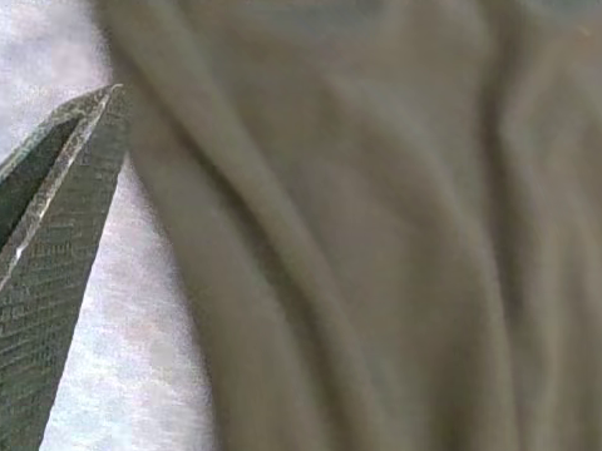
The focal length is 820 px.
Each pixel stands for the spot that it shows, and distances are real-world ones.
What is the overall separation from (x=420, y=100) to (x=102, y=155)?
0.411ft

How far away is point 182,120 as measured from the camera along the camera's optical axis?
0.641 ft

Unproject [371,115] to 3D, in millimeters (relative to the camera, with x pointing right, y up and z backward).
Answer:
(19, 29, -215)

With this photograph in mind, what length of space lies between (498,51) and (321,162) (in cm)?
7.2

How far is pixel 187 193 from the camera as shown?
19.6 cm

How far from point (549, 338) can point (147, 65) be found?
0.138m

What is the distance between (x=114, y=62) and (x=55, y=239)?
0.342ft

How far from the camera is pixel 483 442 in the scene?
0.224 meters

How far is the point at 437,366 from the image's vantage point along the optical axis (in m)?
0.218

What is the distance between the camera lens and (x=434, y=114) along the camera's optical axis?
226mm

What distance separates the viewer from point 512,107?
0.236 meters

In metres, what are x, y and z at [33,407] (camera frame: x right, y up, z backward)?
(-0.030, -0.021, -0.099)

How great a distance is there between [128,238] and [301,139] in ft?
0.159

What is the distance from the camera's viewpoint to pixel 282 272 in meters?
0.202

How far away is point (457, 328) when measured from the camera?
222mm

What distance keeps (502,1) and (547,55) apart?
0.073 ft

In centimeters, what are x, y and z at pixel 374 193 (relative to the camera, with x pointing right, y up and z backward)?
(2.0, 0.9, -21.4)

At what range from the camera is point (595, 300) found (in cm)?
24.8
